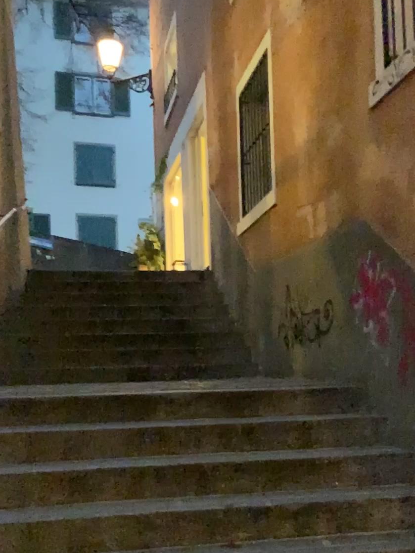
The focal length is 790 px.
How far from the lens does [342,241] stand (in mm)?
4877

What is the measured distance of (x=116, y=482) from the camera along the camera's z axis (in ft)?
11.6

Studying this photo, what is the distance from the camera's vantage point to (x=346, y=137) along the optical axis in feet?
16.2

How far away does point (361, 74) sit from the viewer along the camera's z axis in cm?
479

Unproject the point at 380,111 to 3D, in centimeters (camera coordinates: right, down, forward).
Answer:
(95, -91, 438)

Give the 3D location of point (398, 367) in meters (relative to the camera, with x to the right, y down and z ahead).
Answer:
(0.98, 0.47, 4.00)

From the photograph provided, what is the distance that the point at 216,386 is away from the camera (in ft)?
14.9

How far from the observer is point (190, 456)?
3785 mm

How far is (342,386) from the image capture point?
4583 mm

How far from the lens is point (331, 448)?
12.9 feet

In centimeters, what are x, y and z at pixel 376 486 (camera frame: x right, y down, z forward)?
(80, 99, 364)

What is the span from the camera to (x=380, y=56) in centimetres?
445
